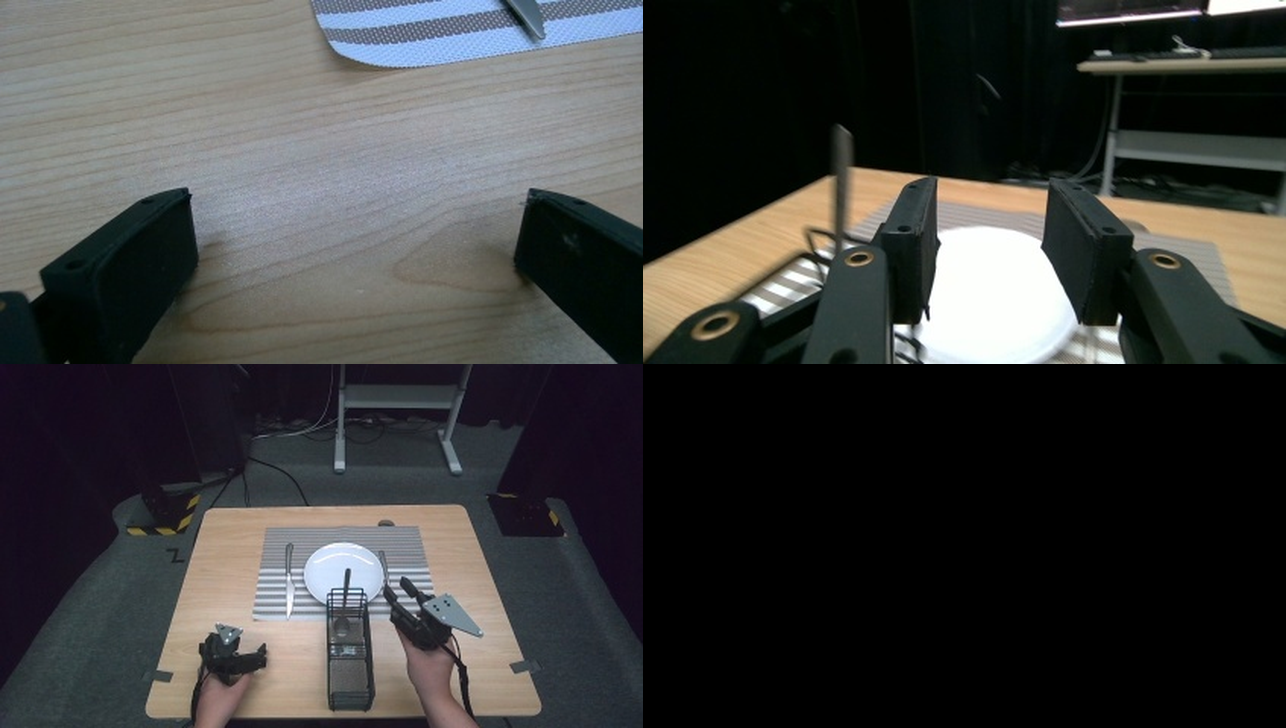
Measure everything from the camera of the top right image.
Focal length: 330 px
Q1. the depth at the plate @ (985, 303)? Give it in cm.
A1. about 31.4 centimetres

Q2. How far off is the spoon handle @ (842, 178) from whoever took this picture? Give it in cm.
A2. about 15.7 centimetres

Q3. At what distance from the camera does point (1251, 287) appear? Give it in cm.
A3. about 31.3 centimetres

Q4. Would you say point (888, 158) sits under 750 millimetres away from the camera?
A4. no

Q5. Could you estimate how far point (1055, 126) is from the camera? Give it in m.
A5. about 2.072 metres

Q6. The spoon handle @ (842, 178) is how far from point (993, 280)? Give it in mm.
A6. about 228 millimetres

